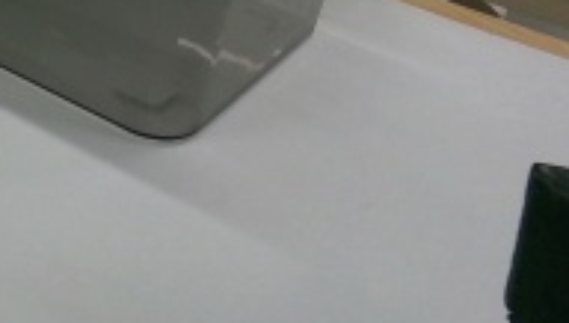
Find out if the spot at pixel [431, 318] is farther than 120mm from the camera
yep
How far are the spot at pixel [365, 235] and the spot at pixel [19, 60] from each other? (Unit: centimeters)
about 15.2cm
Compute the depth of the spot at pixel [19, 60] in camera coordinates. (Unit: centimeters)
about 24.9cm
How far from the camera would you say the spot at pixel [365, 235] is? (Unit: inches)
about 9.3in
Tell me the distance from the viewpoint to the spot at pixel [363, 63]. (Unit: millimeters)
about 346mm
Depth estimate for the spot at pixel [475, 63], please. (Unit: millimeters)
about 380mm
